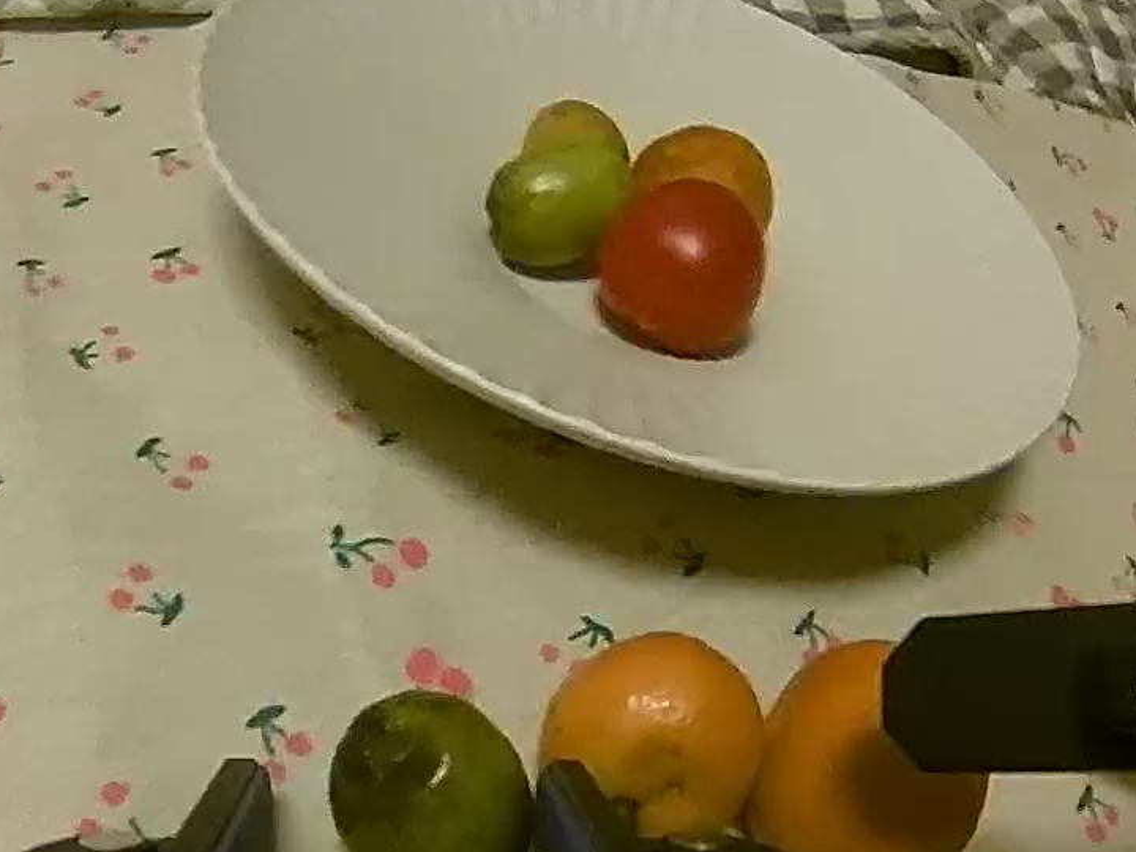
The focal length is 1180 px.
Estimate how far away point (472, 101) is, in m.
0.299
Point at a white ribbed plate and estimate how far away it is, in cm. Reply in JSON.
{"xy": [371, 74], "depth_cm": 28.1}
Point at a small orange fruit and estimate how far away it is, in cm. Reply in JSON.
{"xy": [660, 717], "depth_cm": 16.5}
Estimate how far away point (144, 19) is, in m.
0.314
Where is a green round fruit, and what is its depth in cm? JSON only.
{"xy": [431, 802], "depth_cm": 14.8}
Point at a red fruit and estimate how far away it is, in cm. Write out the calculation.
Position in the image: (677, 267)
Opposite edges: (598, 267), (764, 267)
Size in the image = 764 - 598 = 166 px
Actual size ≈ 3.7 cm
Depth = focal length · actual size / size in the image = 1180 · 3.7 / 166 = 26.3 cm
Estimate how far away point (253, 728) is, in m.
0.182
